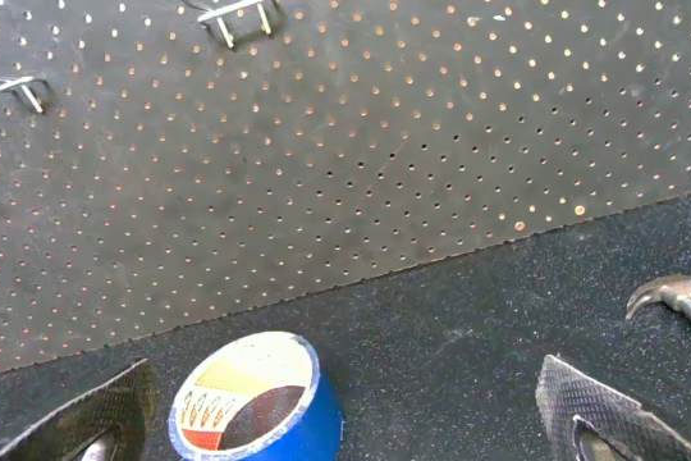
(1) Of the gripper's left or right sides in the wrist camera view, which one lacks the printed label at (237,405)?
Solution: right
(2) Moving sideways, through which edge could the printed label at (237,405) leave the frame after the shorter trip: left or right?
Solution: left
